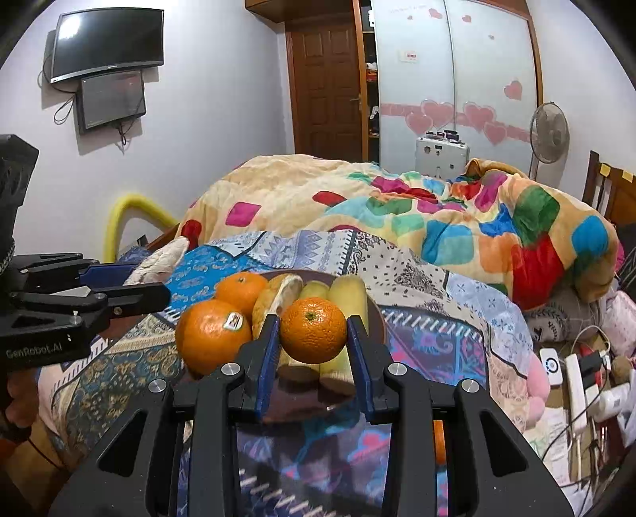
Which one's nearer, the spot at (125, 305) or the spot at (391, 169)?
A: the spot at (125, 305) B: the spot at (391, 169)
A
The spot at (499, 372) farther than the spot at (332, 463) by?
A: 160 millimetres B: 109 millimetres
A
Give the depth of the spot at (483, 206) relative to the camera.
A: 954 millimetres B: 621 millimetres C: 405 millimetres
B
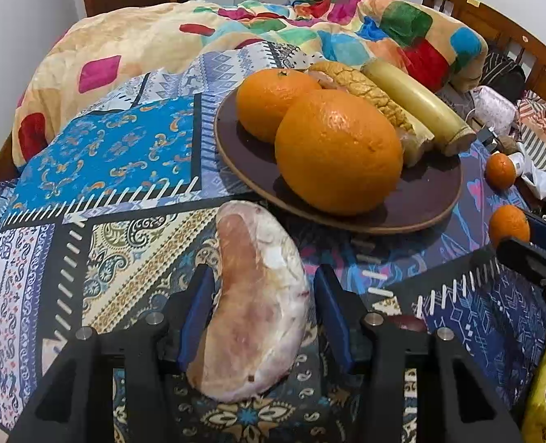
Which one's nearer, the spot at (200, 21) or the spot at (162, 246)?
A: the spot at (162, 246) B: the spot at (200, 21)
A
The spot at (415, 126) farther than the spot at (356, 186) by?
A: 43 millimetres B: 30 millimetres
A
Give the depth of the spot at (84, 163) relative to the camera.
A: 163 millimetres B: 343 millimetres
A
